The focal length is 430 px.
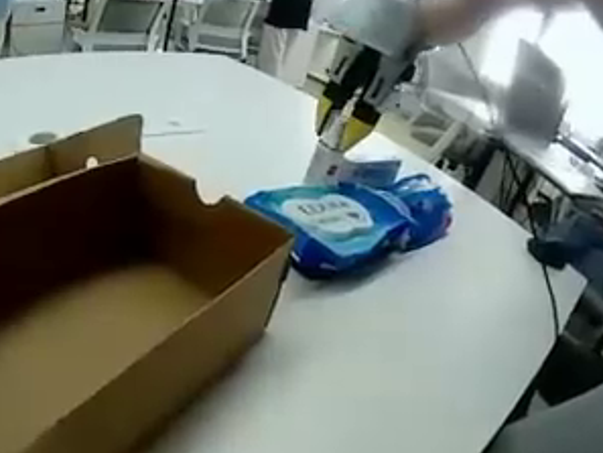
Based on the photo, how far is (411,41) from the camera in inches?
16.20

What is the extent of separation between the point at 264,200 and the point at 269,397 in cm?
21.1

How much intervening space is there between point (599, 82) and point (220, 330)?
165.87 inches

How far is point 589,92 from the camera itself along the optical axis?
314.6cm

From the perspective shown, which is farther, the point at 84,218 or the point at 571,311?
the point at 571,311

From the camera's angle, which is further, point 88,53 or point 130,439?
point 88,53

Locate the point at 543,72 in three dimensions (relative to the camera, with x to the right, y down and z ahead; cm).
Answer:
(63.0, -41.1, 93.4)

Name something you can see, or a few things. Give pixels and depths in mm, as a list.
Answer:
- white round table [405,352]: 356 mm
- brown cardboard shoe box [17,332]: 246 mm

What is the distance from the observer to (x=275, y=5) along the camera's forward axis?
310.4 cm

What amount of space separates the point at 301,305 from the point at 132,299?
144 millimetres

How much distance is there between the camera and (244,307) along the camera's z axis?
0.855 feet

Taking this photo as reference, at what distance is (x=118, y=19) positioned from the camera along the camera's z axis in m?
2.144

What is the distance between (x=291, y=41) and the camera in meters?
3.504

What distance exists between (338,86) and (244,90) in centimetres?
51.9

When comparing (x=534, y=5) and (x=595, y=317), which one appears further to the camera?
(x=595, y=317)

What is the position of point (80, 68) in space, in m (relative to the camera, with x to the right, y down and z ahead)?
(-0.486, -0.372, 0.828)

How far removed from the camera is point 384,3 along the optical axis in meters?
0.371

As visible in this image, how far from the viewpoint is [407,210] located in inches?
19.93
